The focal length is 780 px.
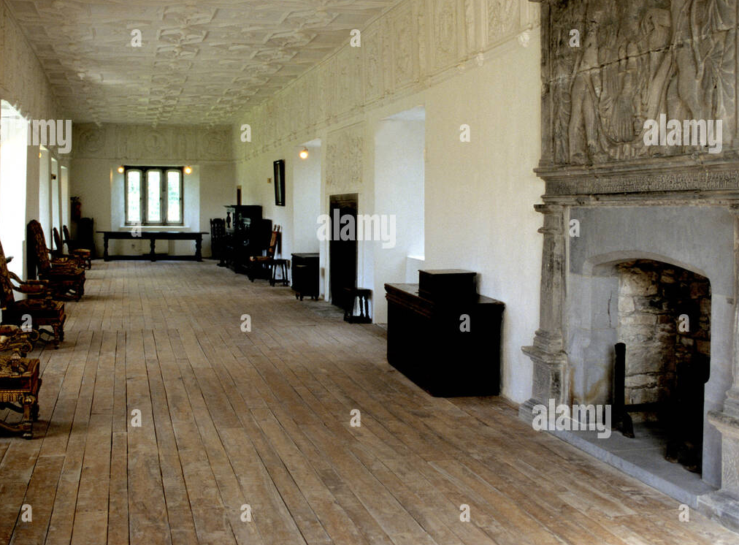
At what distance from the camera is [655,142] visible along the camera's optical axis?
471 cm

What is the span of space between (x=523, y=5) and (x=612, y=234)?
7.41 feet

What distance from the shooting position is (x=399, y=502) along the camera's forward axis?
437 cm

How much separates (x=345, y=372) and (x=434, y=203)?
7.05 ft

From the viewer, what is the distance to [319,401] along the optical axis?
6.68 m

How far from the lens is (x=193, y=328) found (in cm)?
1052

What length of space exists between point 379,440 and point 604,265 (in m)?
2.06

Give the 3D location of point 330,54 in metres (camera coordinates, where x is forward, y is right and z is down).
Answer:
(12.45, -0.63, -3.50)

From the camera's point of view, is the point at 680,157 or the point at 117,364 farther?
the point at 117,364

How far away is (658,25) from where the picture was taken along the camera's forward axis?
4692 mm

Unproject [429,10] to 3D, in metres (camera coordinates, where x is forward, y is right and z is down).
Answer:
(8.45, 0.66, -2.85)

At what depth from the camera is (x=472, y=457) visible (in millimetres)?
5204

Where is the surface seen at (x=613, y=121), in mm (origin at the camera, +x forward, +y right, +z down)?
(5137, 1603, -993)

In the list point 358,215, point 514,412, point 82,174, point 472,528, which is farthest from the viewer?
point 82,174

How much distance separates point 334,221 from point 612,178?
8085 mm

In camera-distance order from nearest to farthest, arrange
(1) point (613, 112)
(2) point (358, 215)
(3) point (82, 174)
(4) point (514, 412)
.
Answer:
1. (1) point (613, 112)
2. (4) point (514, 412)
3. (2) point (358, 215)
4. (3) point (82, 174)

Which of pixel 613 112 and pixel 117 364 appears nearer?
pixel 613 112

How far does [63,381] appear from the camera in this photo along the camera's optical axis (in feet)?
24.0

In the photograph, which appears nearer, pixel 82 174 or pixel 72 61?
pixel 72 61

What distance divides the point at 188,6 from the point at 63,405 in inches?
207

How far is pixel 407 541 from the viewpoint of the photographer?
3.85 metres

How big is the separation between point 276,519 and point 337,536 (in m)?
0.37

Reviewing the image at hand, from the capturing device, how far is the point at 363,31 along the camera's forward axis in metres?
10.8
